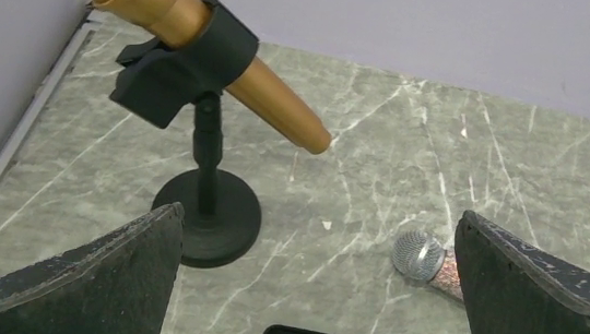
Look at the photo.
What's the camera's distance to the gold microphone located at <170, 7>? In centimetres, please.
27.0 centimetres
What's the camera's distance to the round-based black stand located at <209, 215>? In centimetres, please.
48.0 centimetres
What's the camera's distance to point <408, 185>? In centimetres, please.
56.4 centimetres
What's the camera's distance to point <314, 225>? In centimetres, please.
51.3 centimetres
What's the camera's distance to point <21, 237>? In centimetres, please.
45.9 centimetres
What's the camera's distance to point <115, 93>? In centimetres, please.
31.9 centimetres
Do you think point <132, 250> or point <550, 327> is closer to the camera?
Point <550, 327>
